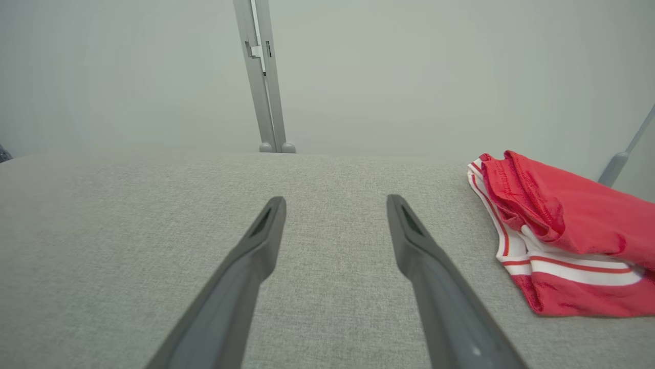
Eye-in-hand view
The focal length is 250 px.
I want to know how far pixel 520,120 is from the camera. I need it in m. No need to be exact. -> Relative to the camera, pixel 520,120 sits at a depth of 0.63 m.
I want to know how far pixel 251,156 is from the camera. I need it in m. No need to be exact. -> Relative to the camera, pixel 251,156 sits at a depth of 0.41 m.
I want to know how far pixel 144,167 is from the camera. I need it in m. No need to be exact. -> Relative to the camera, pixel 144,167 sits at a depth of 0.37 m.
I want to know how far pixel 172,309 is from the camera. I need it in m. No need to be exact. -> Relative to the camera, pixel 172,309 sits at a depth of 0.18 m.
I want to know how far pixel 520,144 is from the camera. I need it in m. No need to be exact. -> Relative to the camera, pixel 520,144 sits at a depth of 0.67 m.
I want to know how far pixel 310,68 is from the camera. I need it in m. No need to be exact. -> Relative to the camera, pixel 310,68 sits at a depth of 0.62 m.
